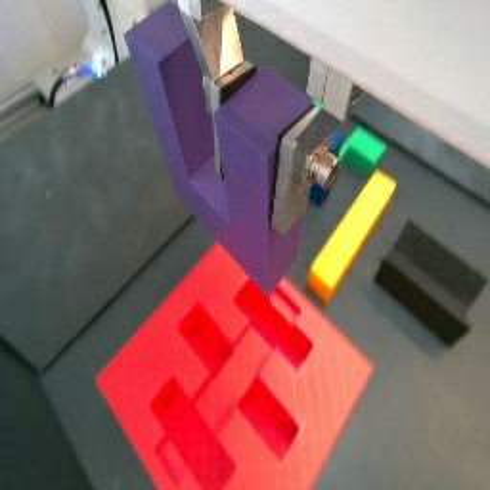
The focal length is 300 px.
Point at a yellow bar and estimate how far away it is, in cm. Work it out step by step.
Location: (328, 270)
Edges: (314, 292), (386, 176)
Span in pixels = sqrt((386 - 314)^2 + (292 - 176)^2) = 137 px
True span ≈ 20.1 cm
Depth = focal length * true span / span in pixels = 300 * 20.1 / 137 = 44.0 cm
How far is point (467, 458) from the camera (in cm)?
35.1
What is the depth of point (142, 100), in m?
0.457
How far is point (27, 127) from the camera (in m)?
0.385
